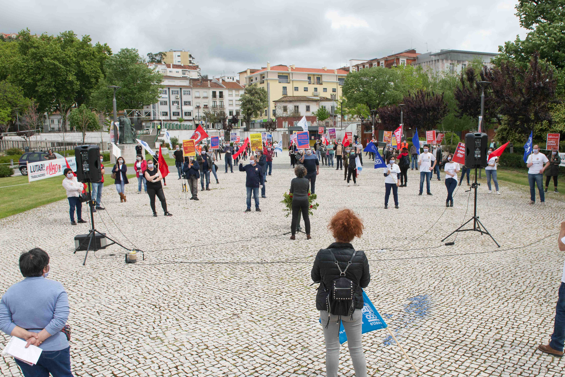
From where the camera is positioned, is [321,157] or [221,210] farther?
[321,157]

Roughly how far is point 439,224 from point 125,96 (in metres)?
63.7

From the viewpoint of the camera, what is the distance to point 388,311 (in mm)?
6195

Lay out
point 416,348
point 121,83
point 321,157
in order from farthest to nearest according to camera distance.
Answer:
point 121,83 > point 321,157 > point 416,348

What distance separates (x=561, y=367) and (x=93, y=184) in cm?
1452

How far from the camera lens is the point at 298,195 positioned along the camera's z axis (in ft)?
34.9

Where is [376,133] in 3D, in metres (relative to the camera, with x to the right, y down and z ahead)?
(13.02, -7.57, 62.86)

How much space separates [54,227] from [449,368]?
11.8 metres

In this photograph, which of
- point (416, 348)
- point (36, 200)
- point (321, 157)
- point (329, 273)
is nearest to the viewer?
point (329, 273)

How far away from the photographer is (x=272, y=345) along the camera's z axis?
5.33 meters

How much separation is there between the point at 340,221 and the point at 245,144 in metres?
24.5

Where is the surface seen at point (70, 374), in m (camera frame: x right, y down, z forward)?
(-1.79, 1.58, 3.90)

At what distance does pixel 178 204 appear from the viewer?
16951mm

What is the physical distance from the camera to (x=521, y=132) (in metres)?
24.6

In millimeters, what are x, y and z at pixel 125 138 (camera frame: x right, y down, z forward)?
(-13580, -4309, 40784)

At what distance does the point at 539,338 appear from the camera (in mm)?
5187

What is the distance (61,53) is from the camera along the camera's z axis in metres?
63.4

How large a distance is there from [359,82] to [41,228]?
5927 centimetres

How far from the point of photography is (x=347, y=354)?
508 cm

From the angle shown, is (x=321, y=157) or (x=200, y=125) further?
(x=321, y=157)

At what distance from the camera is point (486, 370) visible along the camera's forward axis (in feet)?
14.9

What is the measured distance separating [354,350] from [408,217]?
978 cm

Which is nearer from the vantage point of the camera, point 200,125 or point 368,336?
point 368,336
